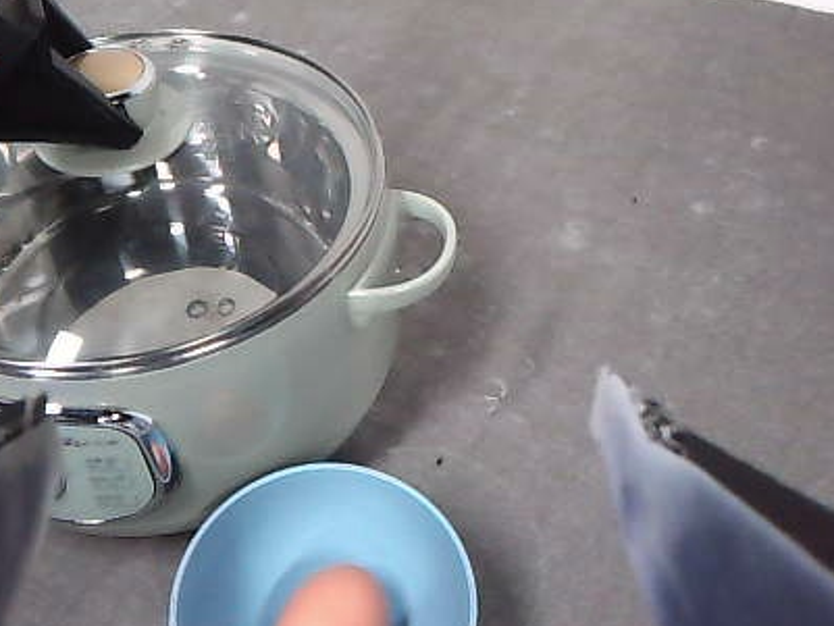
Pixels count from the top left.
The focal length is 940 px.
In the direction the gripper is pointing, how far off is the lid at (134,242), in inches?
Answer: 14.6 inches
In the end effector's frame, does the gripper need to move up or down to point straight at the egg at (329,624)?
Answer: down
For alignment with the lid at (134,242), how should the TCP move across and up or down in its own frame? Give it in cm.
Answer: left 11.1 centimetres; down 12.0 centimetres
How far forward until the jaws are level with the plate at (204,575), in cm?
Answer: 19.5 centimetres
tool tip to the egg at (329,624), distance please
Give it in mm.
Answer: 277 millimetres
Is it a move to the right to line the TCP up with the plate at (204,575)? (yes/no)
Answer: no
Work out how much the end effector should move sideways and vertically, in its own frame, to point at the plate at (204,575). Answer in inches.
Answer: left 2.1 inches; down 7.8 inches
